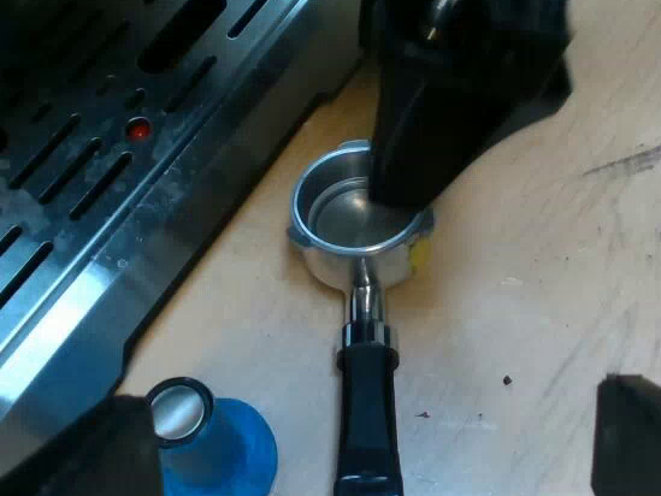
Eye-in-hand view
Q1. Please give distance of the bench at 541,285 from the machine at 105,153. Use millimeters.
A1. roughly 196 millimeters

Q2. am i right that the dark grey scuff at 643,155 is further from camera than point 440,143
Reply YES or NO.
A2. YES

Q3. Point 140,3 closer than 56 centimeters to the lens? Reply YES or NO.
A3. YES

